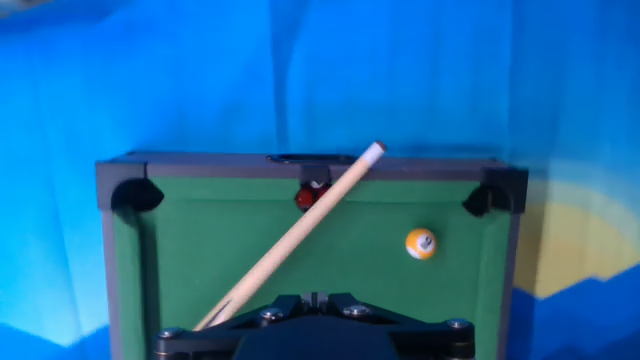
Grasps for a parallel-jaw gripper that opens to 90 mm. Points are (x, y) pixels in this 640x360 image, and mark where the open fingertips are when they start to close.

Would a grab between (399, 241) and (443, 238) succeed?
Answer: Yes

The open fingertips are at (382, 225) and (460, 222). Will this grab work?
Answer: No

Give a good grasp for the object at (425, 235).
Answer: [[399, 239], [443, 244]]

